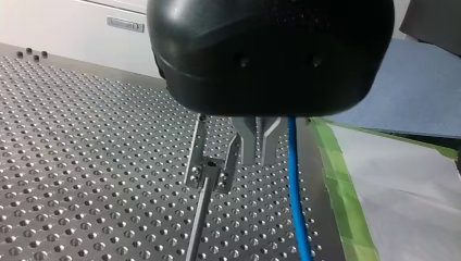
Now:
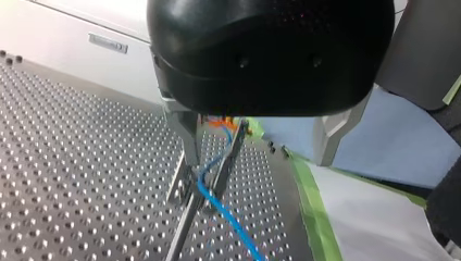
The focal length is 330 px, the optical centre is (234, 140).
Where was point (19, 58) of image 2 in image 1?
[44, 53]
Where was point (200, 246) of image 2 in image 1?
[226, 215]
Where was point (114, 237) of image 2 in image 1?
[148, 214]
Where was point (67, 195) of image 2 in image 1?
[103, 179]
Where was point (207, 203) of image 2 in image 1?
[220, 183]
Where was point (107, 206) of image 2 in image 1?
[139, 186]
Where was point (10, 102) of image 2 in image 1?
[42, 98]
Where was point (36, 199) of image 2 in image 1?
[77, 186]
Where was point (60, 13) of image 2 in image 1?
[76, 1]
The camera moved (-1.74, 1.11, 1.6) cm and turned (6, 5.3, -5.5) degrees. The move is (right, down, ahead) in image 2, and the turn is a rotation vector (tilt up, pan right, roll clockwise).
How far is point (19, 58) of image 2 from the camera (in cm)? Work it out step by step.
Match in image 1: (44, 53)
Lens distortion: small
Without the rotation = (44, 53) rotated by (-6, -5.3, 5.5) degrees = (15, 65)
Parallax in y = 65 - 58 = 7 px, too small to triangulate
Depth ≈ 60.9 cm
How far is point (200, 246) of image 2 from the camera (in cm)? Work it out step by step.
Match in image 1: (226, 215)
Lens distortion: small
Without the rotation = (226, 215) rotated by (-6, -5.3, 5.5) degrees = (185, 250)
Parallax in x = 185 - 200 = -15 px
Pixels from centre = 185 - 234 = -49 px
Depth = (focal length × move right - pixels from centre × move ahead) / parallax = (330 × (-1.74) - (-49) × 1.6) / (-15) = (-574.2 - (-78.4)) / (-15) = -495.8 / (-15) = 33.1 cm
